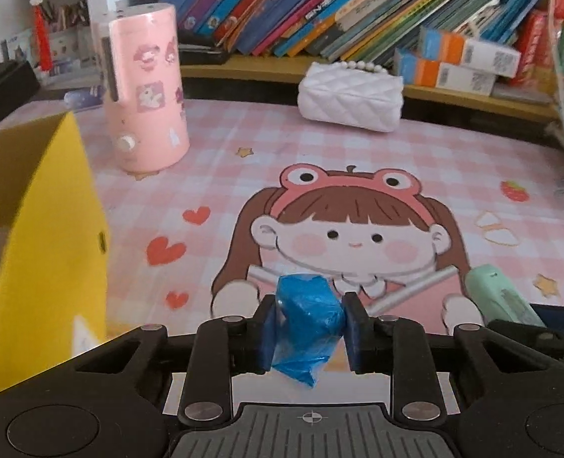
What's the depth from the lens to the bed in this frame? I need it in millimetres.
No bed in this image.
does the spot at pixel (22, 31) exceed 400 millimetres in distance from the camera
Yes.
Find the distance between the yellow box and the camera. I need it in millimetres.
162
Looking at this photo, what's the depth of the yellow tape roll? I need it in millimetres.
Not in frame.
